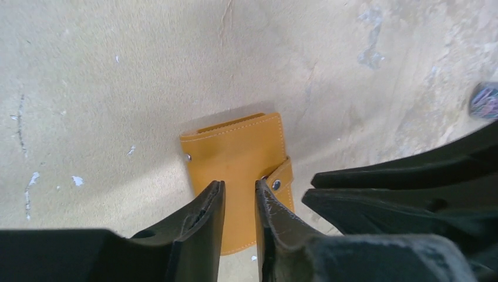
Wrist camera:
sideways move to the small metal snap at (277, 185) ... 2.7 centimetres to the right.
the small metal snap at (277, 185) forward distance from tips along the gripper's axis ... 2.9 centimetres.
